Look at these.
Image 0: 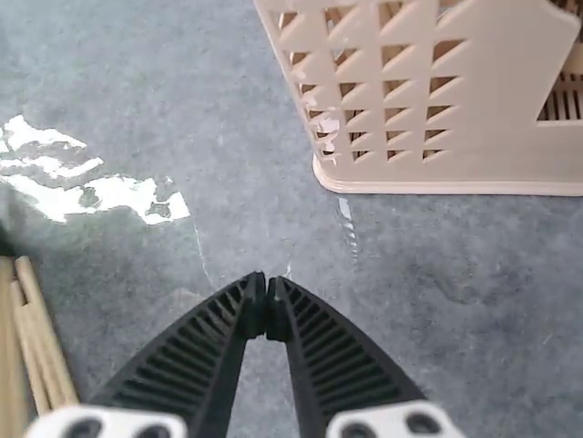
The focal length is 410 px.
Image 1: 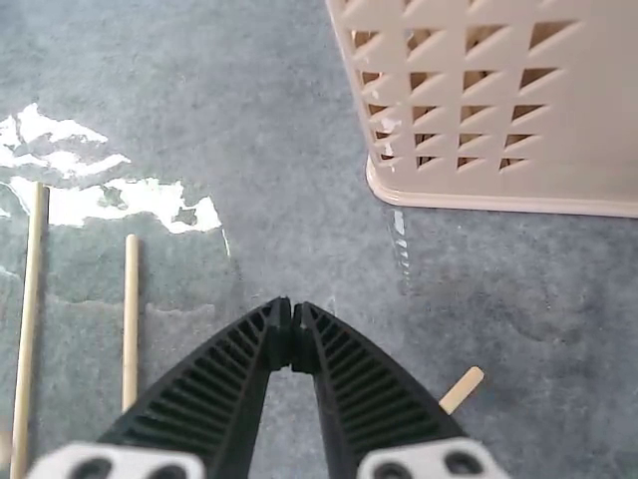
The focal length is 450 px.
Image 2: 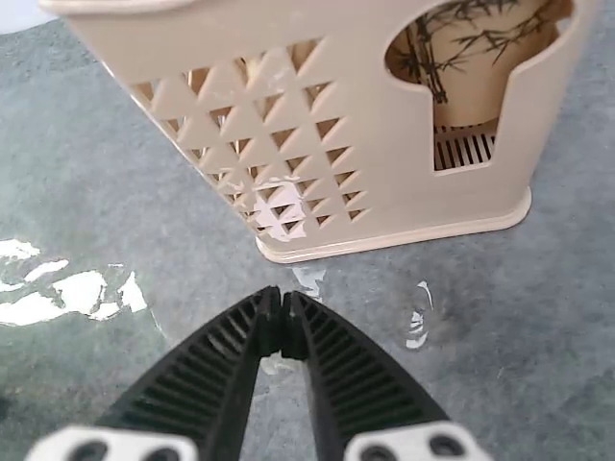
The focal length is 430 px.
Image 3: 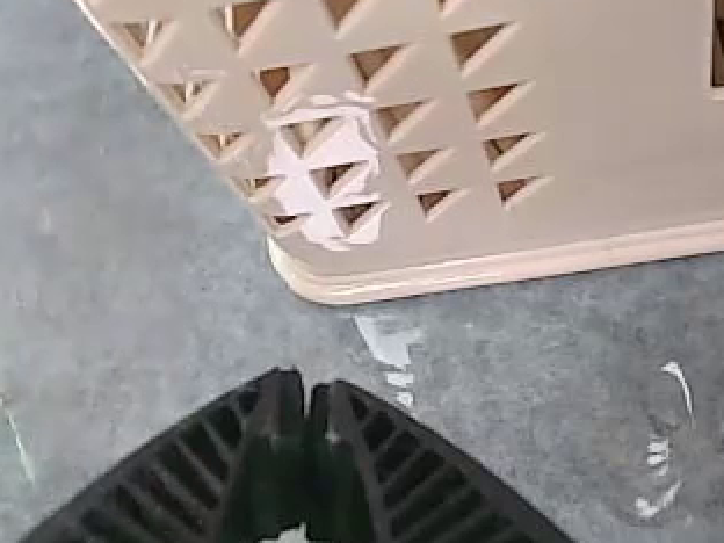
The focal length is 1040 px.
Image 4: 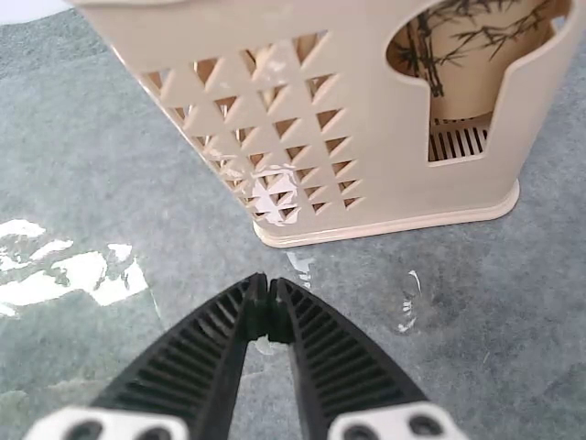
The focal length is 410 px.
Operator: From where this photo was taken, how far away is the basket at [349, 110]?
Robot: About 13.9 cm.
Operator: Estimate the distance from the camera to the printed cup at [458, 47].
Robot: About 12.6 cm.
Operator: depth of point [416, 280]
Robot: About 20.7 cm.
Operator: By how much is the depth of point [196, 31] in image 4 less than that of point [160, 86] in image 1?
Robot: 16.3 cm.
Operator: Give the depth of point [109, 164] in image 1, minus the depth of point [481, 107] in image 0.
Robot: 11.5 cm.
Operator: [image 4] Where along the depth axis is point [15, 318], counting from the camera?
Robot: About 26.0 cm.
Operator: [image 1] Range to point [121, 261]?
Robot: About 23.3 cm.
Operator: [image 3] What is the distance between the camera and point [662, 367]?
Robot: About 20.9 cm.
